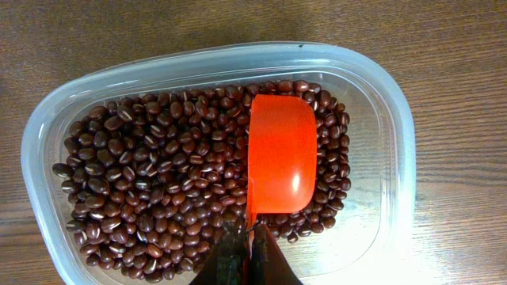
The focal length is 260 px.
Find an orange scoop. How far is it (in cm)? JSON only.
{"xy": [282, 141], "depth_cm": 10.9}
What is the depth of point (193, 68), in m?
0.099
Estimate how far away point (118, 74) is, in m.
0.098
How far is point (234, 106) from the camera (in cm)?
12.5
